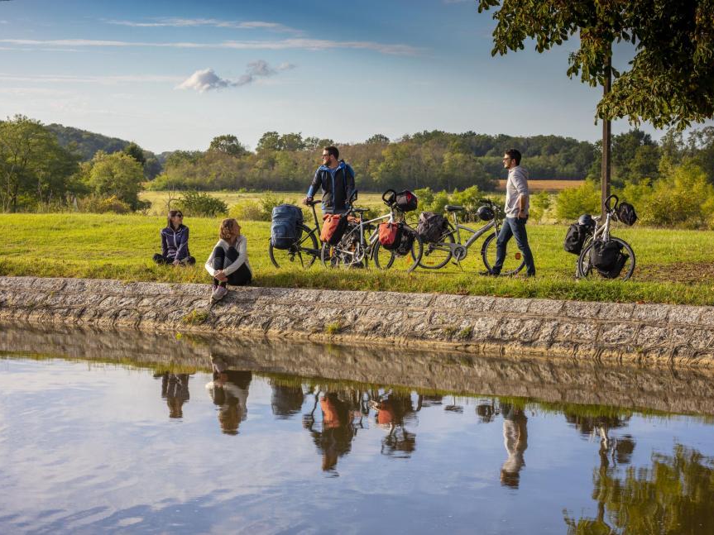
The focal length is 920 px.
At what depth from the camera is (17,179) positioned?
5678cm

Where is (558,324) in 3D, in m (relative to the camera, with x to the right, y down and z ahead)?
(2.28, 0.65, 10.45)

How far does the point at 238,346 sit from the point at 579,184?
55386mm

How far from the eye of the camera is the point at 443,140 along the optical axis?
69271 mm

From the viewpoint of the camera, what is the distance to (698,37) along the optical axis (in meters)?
12.8

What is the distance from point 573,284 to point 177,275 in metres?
5.57

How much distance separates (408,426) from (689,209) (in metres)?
44.6

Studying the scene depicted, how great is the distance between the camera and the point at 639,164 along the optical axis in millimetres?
76665

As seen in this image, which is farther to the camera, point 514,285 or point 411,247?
point 411,247

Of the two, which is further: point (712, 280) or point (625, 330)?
point (712, 280)

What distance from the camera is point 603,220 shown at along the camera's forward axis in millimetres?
13858

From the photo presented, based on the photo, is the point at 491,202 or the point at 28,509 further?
the point at 491,202

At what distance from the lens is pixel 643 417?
24.1 feet

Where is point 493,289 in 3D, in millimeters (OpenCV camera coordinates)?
(1721, 282, 11639)

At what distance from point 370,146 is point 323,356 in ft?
187

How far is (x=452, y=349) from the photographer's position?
1074 cm

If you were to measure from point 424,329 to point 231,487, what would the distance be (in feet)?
19.3

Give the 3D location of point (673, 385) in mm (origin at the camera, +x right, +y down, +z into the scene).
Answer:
(2974, 1114, 8709)

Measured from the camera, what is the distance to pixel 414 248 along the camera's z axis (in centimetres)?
1414

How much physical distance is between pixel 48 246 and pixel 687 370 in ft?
51.3

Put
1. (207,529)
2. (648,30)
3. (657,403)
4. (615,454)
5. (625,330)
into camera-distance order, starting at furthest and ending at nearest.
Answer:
(648,30), (625,330), (657,403), (615,454), (207,529)

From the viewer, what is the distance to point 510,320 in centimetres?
1070

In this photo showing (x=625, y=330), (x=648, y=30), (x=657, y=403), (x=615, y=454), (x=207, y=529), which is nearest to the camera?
(x=207, y=529)
